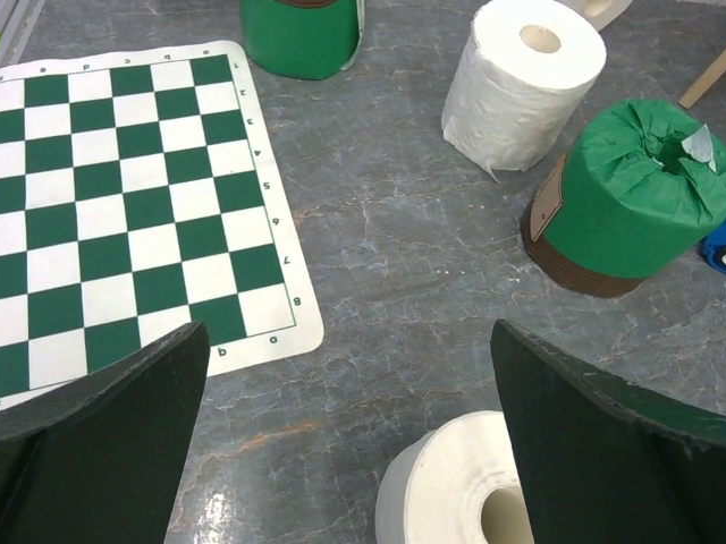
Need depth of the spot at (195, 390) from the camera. 137 mm, roughly.
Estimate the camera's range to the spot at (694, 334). It's about 411 mm away.
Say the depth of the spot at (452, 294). Roughly 400 mm.
